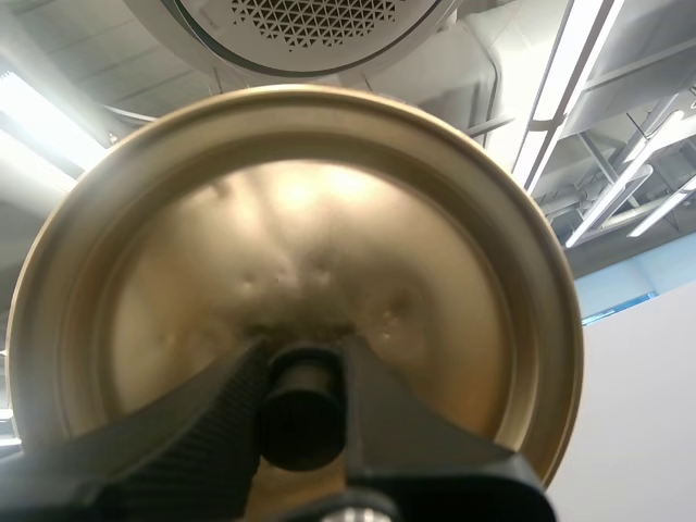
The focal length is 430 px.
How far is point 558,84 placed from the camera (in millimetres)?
1721

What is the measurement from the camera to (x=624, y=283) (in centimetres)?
447.4

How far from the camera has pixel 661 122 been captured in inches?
116.01

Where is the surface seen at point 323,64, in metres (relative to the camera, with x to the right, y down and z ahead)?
(-0.081, -0.496, 1.070)

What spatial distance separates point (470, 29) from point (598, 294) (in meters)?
3.75

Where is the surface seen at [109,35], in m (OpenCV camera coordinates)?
(-1.028, -0.938, 1.747)

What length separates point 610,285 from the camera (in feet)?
14.73

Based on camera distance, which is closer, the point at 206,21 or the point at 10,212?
the point at 206,21

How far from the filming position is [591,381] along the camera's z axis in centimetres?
44.9

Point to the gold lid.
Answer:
[325,219]

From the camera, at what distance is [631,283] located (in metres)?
4.46

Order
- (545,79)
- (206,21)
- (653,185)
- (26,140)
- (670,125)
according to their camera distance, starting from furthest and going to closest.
(653,185)
(670,125)
(545,79)
(26,140)
(206,21)

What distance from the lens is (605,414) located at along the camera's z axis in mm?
436

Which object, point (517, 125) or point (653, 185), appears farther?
point (653, 185)

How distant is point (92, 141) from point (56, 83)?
519mm

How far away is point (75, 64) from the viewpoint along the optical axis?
181.1cm

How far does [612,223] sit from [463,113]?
124.35 inches

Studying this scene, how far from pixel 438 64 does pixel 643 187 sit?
356.0 centimetres
